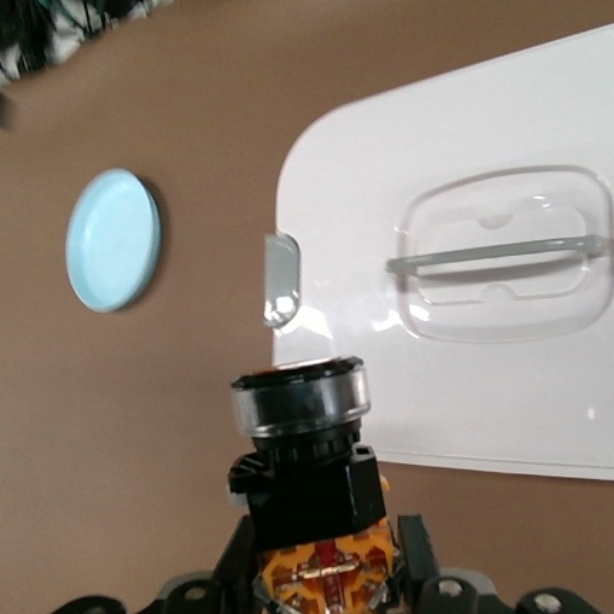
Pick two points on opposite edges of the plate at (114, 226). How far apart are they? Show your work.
Actual size ≈ 18.8 cm
Edge pixels: (113, 169), (113, 310)
Size in the image = 310 − 169 = 141 px
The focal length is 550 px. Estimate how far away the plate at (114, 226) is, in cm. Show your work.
Depth = focal length × actual size / size in the image = 550 × 18.8 / 141 = 73.3 cm
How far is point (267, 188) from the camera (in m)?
0.599
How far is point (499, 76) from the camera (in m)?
0.316
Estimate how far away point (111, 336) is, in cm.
72.0
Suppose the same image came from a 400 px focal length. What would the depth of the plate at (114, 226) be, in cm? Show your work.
Depth = focal length × actual size / size in the image = 400 × 18.8 / 141 = 53.3 cm
